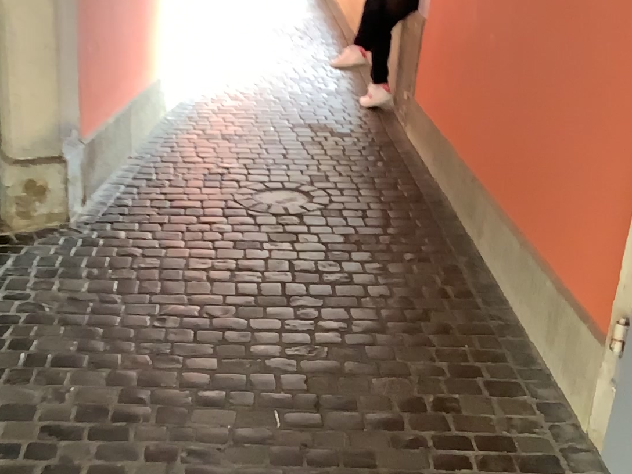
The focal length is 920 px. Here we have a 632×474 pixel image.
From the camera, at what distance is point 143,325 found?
2920mm

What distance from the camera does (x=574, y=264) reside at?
2.71 metres

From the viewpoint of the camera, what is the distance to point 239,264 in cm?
339

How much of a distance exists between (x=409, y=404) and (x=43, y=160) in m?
1.82

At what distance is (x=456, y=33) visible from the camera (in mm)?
4159

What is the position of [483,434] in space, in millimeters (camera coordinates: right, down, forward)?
(439, 523, 2493)

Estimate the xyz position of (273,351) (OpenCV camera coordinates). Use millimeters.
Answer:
(-129, 351, 2823)

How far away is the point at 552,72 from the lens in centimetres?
292

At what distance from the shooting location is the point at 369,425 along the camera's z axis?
8.18 ft

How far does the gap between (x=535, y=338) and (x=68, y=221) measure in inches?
73.5

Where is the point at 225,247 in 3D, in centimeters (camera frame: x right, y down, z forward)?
(-34, 4, 353)

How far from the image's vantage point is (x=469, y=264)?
3.47m

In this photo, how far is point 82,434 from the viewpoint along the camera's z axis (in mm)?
2358

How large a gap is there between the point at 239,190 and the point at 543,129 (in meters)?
1.52

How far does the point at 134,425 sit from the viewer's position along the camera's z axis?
2.41 m
